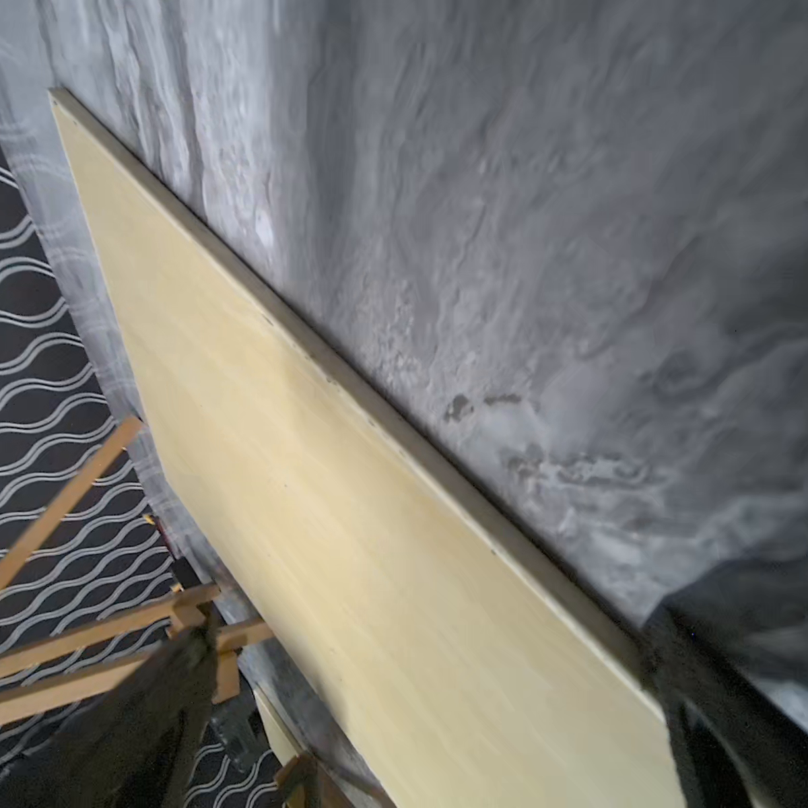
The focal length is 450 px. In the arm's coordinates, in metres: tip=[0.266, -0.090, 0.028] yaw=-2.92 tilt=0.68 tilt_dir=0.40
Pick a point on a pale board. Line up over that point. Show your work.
Pale board: at (469, 668)
Going straight down, the gripper lands at: (501, 575)
Gap right in the picture ~ -0.008 m
Gap up in the picture ~ -0.053 m
Picture right, in the arm's axes = (cos(yaw), sin(yaw)) = (cos(-2.92), sin(-2.92)) = (-0.976, -0.220)
Picture up, in the arm's axes = (-sin(yaw), cos(yaw)) = (0.220, -0.976)
Move = gap right * picture right + gap up * picture up = -0.008 * (-0.976, -0.220) + (-0.053) * (0.220, -0.976) = (-0.004, 0.053) m
Goal = tip + move = (0.266, -0.090) + (-0.004, 0.053) = (0.262, -0.037) m
Length of the move = sqrt((-0.004)**2 + 0.053**2) = 0.053 m
Lined up already (within 0.02 m)? 0.053 >= 0.02, so no
